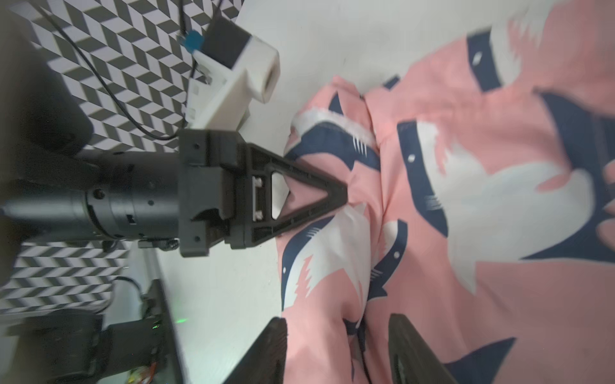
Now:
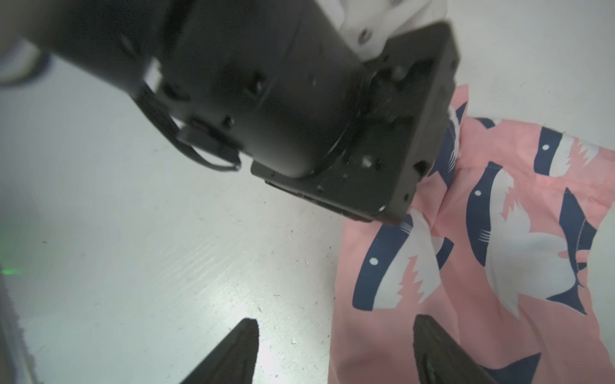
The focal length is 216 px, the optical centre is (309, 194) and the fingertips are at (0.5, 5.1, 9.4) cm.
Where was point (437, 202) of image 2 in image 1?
[375, 188]
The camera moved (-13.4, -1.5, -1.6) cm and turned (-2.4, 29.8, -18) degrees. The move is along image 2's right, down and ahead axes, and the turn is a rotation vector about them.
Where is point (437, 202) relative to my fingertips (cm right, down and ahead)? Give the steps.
In image 1: (375, 188)
Lens distortion: small
Without the rotation = (375, 188) rotated by (2.4, -29.8, 18) degrees = (262, 182)
Parallax in x = 262 - 437 = -175 px
Pixels from centre = 262 - 309 = -47 px
Depth = (focal length * move right - pixels from centre * move ahead) / parallax = (216 * (-13.4) - (-47) * (-1.6)) / (-175) = (-2894.4 - 75.2) / (-175) = -2969.6 / (-175) = 17.0 cm
Right of the camera = (x - centre x) * depth / focal length = (437 - 309) * 17.0 / 216 = 10.1 cm
Down from the camera = (y - centre y) * depth / focal length = (202 - 194) * 17.0 / 216 = 0.6 cm
Offset = (right, down, depth) - fingertips = (10.1, 0.6, 17.0) - (0.5, 5.1, 9.4) = (9.6, -4.5, 7.6) cm
If I closed now, would that point be between the fingertips? no
